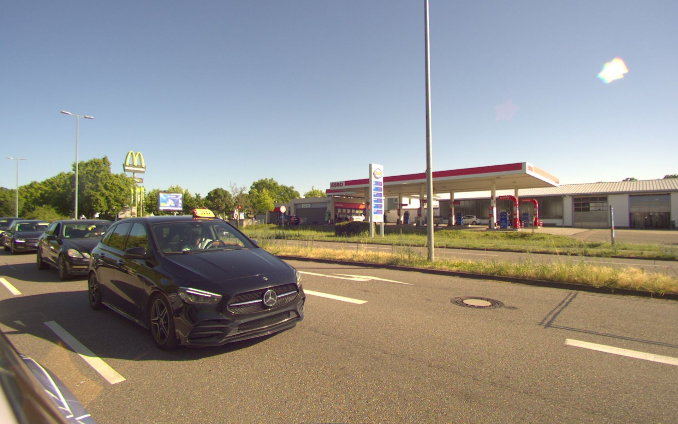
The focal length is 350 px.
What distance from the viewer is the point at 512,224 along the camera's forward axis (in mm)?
42123

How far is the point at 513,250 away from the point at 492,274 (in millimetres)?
12921

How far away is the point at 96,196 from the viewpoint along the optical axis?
7990 cm

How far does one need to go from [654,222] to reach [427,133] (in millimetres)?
53536

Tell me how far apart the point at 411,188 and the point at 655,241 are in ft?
81.1

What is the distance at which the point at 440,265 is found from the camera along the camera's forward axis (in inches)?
364

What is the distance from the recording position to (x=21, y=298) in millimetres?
6799

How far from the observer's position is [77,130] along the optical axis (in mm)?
30139

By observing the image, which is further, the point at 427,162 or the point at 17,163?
the point at 17,163

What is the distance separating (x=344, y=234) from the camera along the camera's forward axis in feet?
108

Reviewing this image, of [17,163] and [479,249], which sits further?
[17,163]

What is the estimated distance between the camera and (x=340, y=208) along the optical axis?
5675 cm

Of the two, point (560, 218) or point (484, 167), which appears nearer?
point (484, 167)

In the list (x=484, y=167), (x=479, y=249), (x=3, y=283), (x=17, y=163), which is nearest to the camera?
(x=3, y=283)

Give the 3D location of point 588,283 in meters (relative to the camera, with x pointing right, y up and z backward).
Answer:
(5.05, -1.40, -7.00)

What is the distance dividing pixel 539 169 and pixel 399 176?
13564mm

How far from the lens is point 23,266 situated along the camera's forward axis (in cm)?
1161

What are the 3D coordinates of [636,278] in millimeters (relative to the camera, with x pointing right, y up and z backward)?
(5773, -1266, -6726)

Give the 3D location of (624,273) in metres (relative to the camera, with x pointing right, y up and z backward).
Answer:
(5.77, -1.21, -6.97)

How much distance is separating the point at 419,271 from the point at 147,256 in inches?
265

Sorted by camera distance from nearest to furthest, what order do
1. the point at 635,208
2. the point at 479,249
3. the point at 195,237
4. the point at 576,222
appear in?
1. the point at 195,237
2. the point at 479,249
3. the point at 635,208
4. the point at 576,222

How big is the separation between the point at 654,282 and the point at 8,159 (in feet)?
226

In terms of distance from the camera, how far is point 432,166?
9830mm
